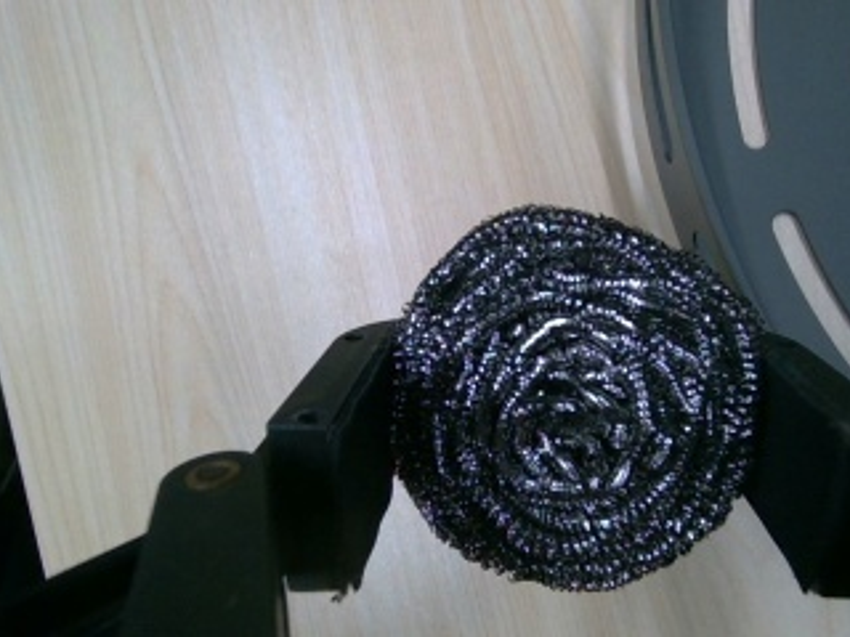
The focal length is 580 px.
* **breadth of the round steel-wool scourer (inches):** 2
